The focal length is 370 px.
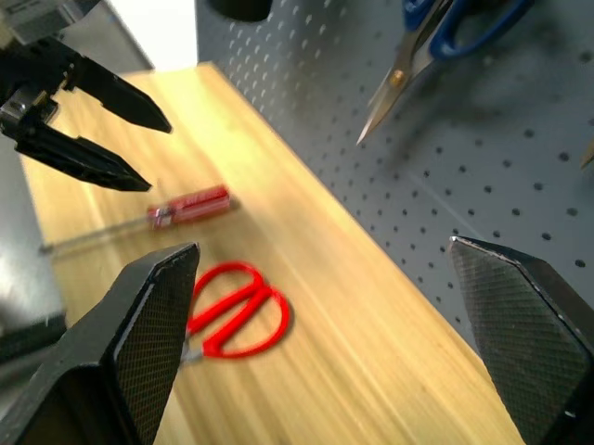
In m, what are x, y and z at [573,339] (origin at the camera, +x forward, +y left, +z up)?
(0.060, -0.048, -0.020)

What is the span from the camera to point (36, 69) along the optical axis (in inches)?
8.49

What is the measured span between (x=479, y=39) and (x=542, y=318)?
0.20 meters

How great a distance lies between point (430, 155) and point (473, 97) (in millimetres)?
58

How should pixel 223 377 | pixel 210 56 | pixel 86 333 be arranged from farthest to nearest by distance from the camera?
pixel 210 56
pixel 223 377
pixel 86 333

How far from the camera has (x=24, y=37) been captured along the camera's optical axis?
18.7cm

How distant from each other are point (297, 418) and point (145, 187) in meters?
0.21

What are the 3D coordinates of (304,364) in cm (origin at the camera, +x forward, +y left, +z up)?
(29.4, -1.3, -11.6)

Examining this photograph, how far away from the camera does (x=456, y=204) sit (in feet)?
0.93

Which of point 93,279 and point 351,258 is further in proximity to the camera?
point 351,258

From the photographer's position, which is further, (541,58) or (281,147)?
(281,147)

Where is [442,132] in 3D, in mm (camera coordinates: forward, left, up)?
(269, -115, 68)

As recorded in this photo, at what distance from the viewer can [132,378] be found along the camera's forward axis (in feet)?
0.21

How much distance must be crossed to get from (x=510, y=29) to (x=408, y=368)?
25.5 centimetres

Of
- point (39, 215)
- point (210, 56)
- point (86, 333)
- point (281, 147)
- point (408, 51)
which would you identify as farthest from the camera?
point (210, 56)

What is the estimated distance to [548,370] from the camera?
6.5 centimetres

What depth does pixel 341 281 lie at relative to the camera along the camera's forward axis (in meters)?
0.35

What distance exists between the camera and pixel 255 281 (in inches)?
13.12

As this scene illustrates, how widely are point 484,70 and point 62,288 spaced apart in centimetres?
36.3

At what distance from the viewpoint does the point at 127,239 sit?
349 millimetres

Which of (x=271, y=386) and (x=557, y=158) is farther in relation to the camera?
(x=271, y=386)

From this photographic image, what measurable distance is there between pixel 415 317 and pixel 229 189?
23.7cm

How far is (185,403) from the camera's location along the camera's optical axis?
0.26 m
